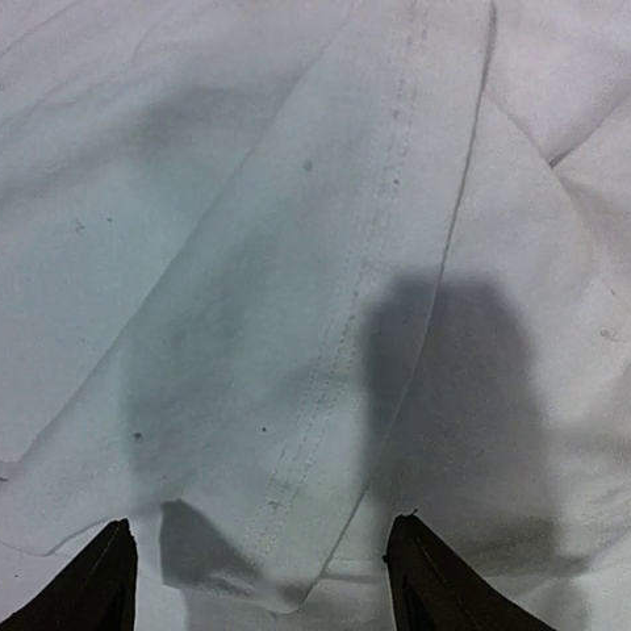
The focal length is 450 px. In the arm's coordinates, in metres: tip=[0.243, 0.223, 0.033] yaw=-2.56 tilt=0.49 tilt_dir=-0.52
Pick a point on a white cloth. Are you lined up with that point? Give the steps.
White cloth: pixel (168, 220)
Spot straight below the gripper: (273, 523)
Error right in the picture ≈ -0.029 m
Error up in the picture ≈ 0.079 m
Picture right, in the arm's axes = (cos(yaw), sin(yaw)) = (cos(-2.56), sin(-2.56)) = (-0.836, -0.549)
Picture up, in the arm's axes = (-sin(yaw), cos(yaw)) = (0.549, -0.836)
Move = error right × picture right + error up × picture up = -0.029 × (-0.836, -0.549) + 0.079 × (0.549, -0.836) = (0.068, -0.050) m
Target = tip + move = (0.243, 0.223) + (0.068, -0.050) = (0.311, 0.173) m
Length of the move = √(0.068² + (-0.050)²) = 0.084 m
Lined up (within 0.02 m)? 0.084 ≥ 0.02, so no
